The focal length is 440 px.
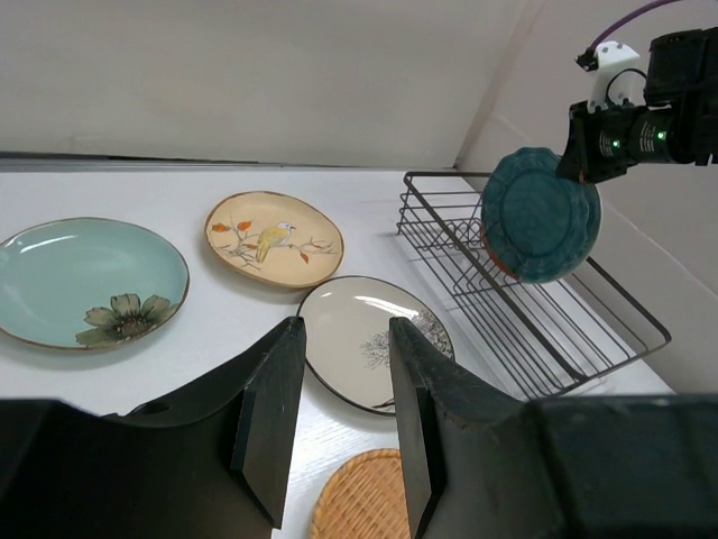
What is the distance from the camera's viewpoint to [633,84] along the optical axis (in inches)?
19.36

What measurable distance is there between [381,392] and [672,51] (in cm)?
45.7

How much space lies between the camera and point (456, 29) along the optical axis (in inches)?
32.15

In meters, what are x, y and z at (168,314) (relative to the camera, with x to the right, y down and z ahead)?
(-0.212, 0.043, 0.478)

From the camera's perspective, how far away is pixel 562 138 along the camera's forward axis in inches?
34.54

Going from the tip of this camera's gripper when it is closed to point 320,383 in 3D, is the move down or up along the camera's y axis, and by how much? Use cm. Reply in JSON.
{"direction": "down", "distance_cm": 10.7}

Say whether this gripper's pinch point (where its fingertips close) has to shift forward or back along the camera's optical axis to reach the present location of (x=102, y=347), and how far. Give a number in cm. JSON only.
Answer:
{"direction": "forward", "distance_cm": 27.6}

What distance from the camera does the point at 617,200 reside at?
0.812 metres

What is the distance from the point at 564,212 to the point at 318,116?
45.5 centimetres

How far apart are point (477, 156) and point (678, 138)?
25.69 inches

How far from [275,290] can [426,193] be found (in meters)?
0.437

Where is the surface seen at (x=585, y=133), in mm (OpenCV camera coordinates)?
(264, -169, 515)

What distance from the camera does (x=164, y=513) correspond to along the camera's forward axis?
5.4 cm

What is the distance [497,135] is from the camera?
1008mm

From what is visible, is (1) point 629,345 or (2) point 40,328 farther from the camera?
(1) point 629,345

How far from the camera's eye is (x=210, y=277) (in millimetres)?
557

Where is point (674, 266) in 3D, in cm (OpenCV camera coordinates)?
(53.9, -1.6, 74.9)

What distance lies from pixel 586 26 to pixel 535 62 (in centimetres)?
11.2

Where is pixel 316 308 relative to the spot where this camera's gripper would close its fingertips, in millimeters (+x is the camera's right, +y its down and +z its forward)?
(-53, 25, 418)

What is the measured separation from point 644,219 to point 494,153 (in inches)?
14.28

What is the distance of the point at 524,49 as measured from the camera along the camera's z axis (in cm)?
90.1

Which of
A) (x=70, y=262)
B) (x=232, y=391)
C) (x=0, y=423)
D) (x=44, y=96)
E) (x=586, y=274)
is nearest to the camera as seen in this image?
(x=0, y=423)

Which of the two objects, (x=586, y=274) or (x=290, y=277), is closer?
(x=290, y=277)

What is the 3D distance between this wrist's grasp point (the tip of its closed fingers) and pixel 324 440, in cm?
34.5

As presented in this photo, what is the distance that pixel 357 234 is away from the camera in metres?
0.730

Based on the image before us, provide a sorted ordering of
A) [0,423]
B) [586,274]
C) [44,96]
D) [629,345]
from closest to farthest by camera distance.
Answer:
[0,423], [44,96], [629,345], [586,274]

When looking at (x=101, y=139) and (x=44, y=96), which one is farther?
(x=101, y=139)
